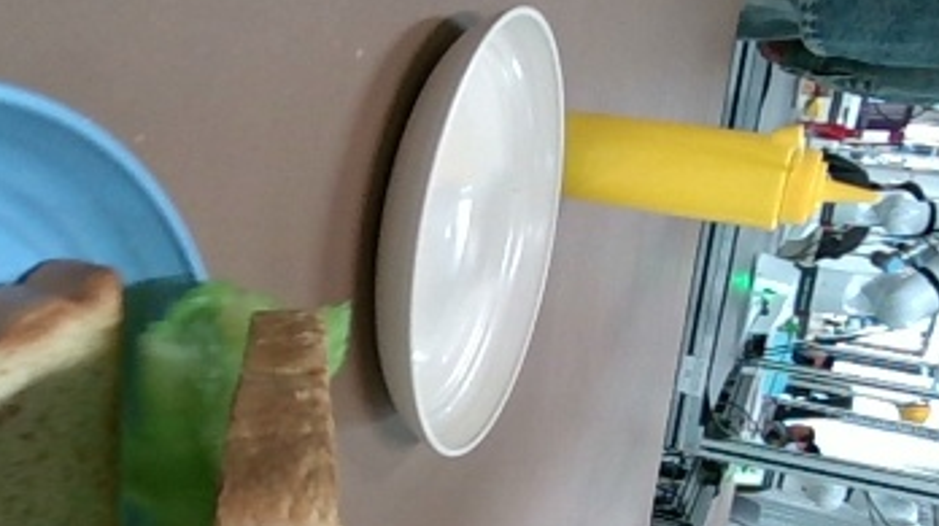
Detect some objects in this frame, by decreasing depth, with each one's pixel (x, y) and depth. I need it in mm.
1. yellow squeeze bottle: [673, 168]; 546 mm
2. white plate: [468, 225]; 487 mm

